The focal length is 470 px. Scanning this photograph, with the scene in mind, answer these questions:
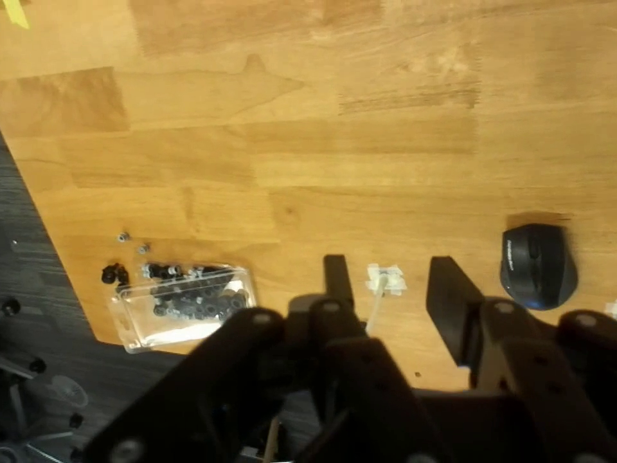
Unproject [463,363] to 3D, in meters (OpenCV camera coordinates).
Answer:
(0.046, 0.039, 0.141)

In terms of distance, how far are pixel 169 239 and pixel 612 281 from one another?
1.738 ft

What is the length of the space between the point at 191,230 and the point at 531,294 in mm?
417

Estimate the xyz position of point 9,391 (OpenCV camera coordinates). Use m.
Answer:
(-1.608, 0.859, 2.506)

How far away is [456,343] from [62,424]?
3158 millimetres

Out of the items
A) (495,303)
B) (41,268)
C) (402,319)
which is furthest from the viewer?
(41,268)

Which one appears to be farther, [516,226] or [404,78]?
[516,226]

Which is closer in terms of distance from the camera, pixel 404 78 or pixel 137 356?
pixel 404 78

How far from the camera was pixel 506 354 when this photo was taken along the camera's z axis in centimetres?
10.0

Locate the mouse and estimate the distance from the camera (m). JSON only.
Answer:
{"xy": [549, 276], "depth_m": 0.467}

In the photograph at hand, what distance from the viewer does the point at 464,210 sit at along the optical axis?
1.621ft

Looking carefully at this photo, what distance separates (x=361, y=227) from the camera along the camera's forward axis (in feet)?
1.784

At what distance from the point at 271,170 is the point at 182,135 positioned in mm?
118

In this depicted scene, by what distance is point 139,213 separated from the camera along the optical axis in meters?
0.649

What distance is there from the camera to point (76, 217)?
694mm

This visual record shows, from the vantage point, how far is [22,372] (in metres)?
2.326

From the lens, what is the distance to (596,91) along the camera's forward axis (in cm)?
40.5

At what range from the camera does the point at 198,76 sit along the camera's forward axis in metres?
0.519
